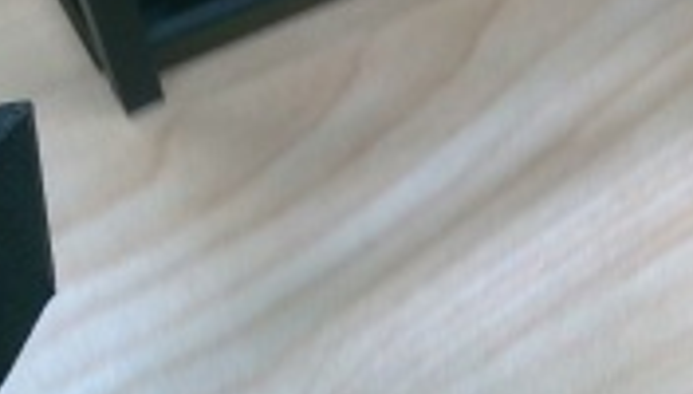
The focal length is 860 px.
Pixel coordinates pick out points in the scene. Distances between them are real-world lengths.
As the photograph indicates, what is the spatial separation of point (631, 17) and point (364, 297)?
0.388 ft

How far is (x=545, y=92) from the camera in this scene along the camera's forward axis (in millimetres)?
223

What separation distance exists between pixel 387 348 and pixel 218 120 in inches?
3.03

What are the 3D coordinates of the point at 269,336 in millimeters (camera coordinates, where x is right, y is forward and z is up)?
(-16, 181, -29)

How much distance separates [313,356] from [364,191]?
0.045 m

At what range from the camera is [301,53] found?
232mm

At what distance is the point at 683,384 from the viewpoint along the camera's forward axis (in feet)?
0.580

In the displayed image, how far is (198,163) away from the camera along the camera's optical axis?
211 mm

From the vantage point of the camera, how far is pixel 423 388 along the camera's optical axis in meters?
0.174

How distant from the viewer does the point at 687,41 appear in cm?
23.5

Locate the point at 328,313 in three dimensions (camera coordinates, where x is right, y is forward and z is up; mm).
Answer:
(-4, 185, -25)

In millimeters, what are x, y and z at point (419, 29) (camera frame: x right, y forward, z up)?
(20, 238, 47)

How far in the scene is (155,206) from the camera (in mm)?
202

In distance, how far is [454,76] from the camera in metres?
0.228

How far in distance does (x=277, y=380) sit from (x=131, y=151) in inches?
2.88

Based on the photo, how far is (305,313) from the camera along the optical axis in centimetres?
18.5

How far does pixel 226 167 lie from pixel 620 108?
101 millimetres

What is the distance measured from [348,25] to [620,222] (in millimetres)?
92
